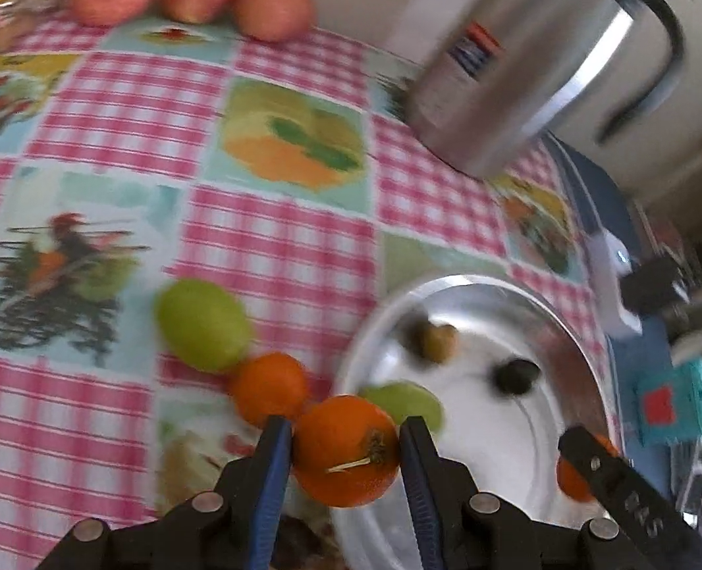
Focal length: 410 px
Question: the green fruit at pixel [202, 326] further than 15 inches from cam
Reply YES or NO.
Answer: NO

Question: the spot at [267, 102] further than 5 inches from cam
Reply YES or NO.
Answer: YES

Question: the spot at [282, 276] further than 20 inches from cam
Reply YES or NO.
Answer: NO

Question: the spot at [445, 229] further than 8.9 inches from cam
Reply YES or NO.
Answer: YES

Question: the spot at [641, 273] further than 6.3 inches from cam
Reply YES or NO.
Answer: YES

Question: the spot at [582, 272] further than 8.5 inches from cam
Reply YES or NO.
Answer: YES

